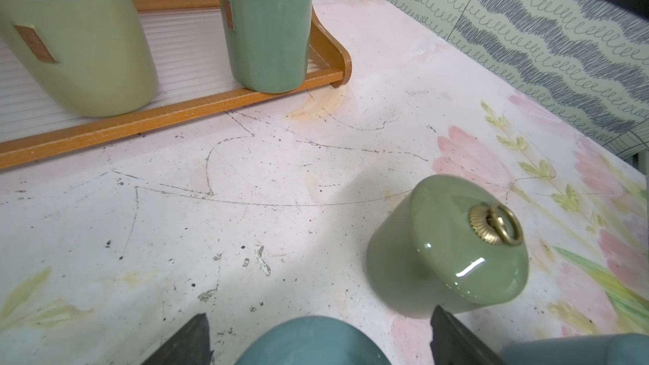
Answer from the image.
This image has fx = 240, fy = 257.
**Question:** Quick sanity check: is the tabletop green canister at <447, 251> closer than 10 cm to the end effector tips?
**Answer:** yes

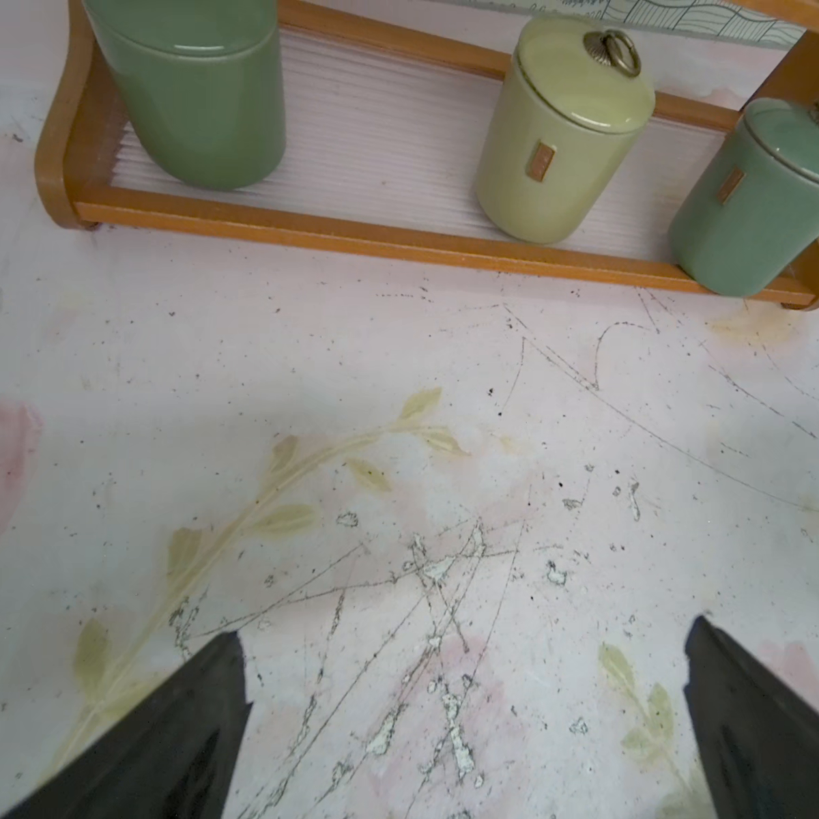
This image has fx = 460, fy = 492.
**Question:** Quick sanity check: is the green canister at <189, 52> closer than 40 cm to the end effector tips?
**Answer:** yes

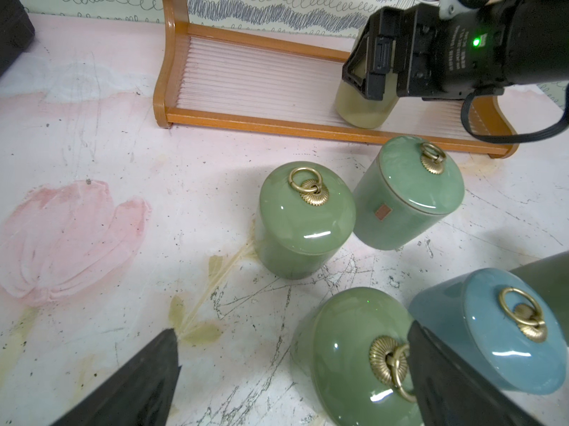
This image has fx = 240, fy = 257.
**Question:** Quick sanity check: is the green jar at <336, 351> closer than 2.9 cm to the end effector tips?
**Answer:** no

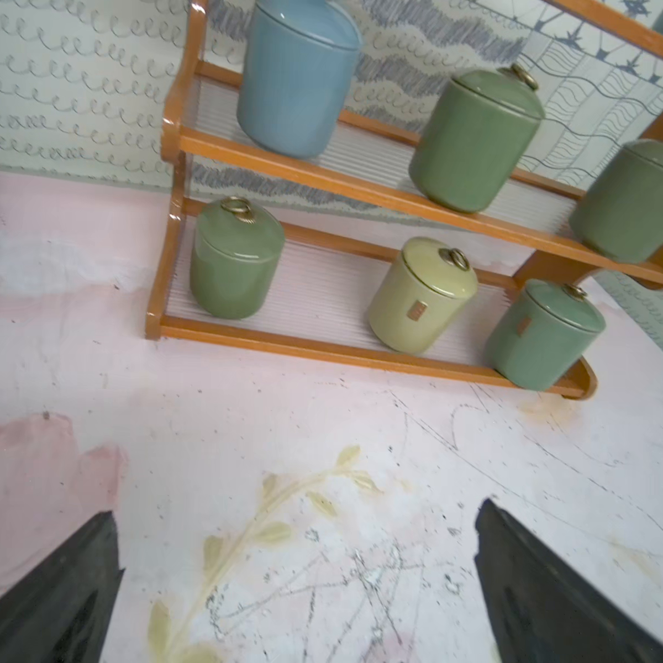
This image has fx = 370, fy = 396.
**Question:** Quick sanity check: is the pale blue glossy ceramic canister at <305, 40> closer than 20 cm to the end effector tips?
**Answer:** no

